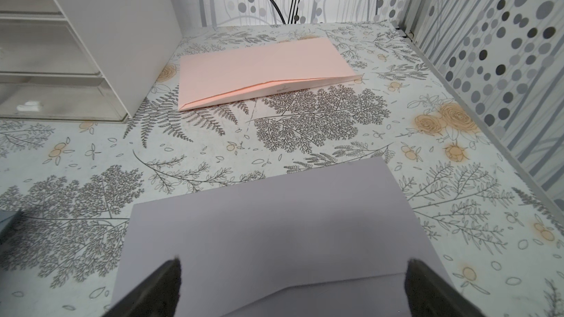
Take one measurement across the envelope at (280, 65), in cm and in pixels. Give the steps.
Actual span ≈ 21.7 cm
Endpoints: (179, 84), (340, 55)
Apparent span = √((340 - 179)² + (84 - 55)²) = 164 px
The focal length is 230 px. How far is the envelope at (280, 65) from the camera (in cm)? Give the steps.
Depth = focal length · actual span / apparent span = 230 · 21.7 / 164 = 30.4 cm
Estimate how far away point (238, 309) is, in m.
0.145
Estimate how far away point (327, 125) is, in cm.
24.9
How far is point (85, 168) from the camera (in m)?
0.208
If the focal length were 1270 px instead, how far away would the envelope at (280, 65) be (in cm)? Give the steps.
Depth = focal length · actual span / apparent span = 1270 · 21.7 / 164 = 168.0 cm
